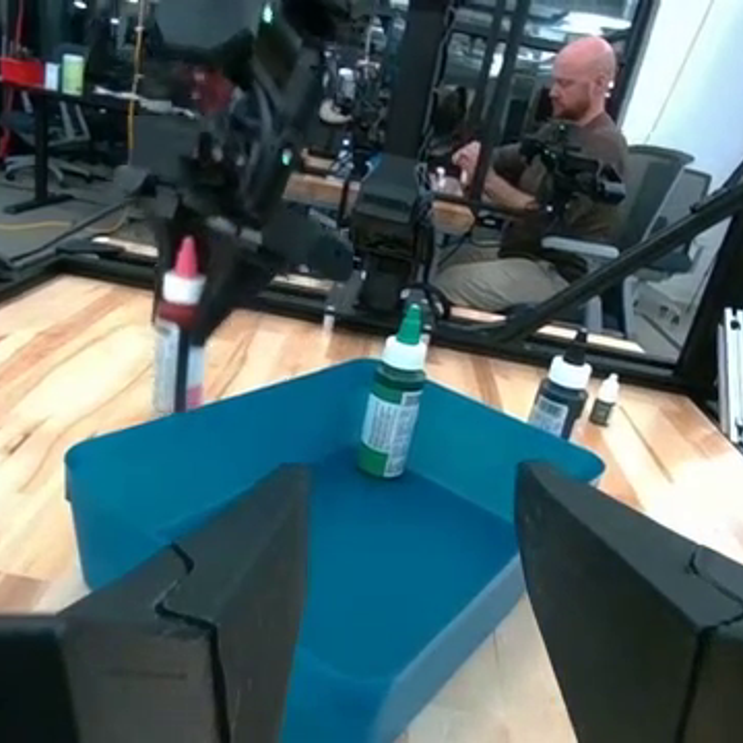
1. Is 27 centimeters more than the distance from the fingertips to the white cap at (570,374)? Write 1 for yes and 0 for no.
0
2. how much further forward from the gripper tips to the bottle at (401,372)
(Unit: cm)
About 31.6 centimeters.
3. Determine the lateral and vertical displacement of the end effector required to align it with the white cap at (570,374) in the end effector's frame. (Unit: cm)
Right: 13.8 centimeters, down: 10.3 centimeters.
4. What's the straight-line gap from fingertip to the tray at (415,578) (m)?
About 0.283 meters.
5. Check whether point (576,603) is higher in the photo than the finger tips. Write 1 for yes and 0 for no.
0.
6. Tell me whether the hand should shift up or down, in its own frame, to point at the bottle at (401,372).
Down.
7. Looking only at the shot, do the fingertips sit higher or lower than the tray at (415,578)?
Higher.
